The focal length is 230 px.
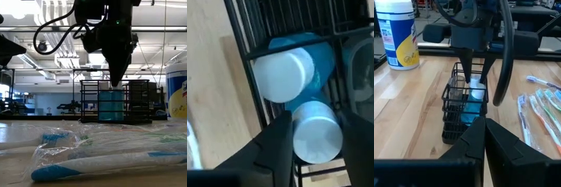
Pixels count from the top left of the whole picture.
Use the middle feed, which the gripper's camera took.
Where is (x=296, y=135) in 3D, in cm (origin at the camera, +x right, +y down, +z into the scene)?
(0.7, 1.8, 9.7)

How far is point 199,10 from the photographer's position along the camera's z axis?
182 millimetres

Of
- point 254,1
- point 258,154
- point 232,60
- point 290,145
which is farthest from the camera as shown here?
point 232,60

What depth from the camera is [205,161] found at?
8.86 inches

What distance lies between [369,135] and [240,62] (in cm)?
14.0

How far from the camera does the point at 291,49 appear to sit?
4.27 inches

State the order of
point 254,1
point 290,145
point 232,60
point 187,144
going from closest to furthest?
point 290,145 < point 254,1 < point 232,60 < point 187,144

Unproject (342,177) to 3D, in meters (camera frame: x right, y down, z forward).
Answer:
(0.062, 0.083, 0.226)

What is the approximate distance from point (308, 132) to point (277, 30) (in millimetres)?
106

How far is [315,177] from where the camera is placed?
0.744ft

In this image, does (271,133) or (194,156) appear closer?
(271,133)

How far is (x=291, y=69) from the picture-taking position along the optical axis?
0.108 metres

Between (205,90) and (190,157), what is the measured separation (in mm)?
68

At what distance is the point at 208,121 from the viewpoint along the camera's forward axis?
21.2 cm

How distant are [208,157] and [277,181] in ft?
0.583

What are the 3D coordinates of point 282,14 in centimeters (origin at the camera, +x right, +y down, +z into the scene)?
(0.2, -6.1, 17.4)

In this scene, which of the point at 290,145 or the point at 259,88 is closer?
the point at 290,145

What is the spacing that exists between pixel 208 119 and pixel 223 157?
0.040 m

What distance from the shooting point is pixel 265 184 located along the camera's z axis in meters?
0.048

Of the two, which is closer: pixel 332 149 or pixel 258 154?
pixel 258 154

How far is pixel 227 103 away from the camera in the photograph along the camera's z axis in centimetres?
20.6

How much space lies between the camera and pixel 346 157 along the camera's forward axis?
0.308ft

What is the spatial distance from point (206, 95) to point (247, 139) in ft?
0.179
